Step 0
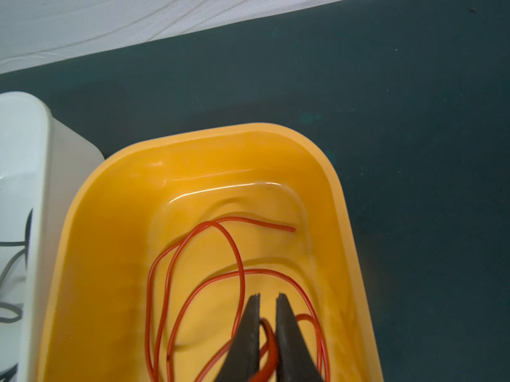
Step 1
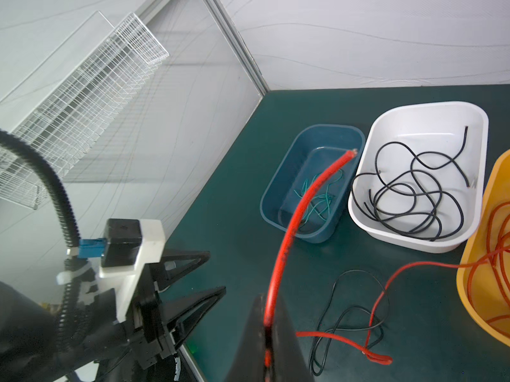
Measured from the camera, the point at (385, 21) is 41.8cm away.
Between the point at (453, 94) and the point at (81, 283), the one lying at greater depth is the point at (453, 94).
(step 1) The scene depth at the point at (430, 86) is 46.7cm.
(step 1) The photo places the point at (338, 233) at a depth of 40.8cm.
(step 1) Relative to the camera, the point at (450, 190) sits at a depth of 33.2cm.
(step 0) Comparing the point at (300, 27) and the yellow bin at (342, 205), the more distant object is the point at (300, 27).
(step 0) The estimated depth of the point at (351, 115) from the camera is 18.9cm.
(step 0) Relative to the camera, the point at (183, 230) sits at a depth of 18.4cm.
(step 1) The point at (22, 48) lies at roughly 43.6cm from the camera.
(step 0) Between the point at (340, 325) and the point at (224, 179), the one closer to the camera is the point at (340, 325).
